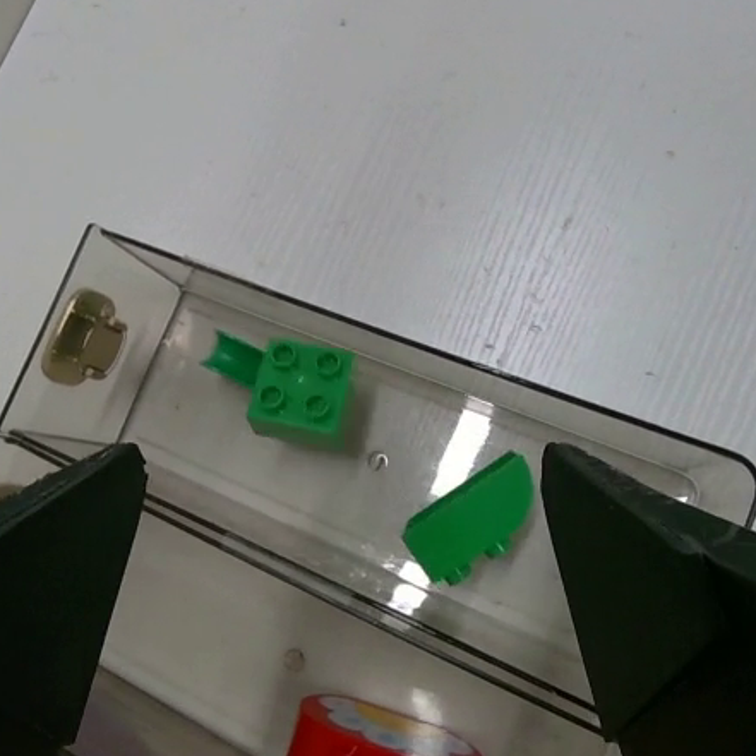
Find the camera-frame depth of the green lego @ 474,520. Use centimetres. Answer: 21.5
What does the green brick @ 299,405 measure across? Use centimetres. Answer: 3.4
